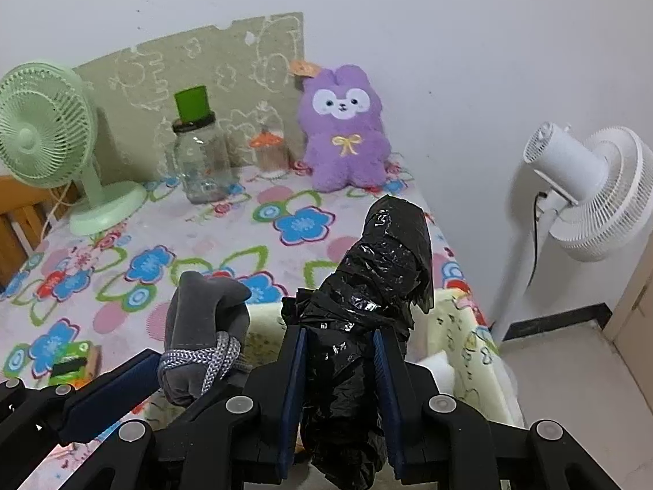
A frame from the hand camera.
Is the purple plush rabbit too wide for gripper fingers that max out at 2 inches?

Yes.

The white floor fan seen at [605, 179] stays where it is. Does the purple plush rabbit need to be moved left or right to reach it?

right

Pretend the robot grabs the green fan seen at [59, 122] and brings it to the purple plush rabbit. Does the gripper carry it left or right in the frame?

right

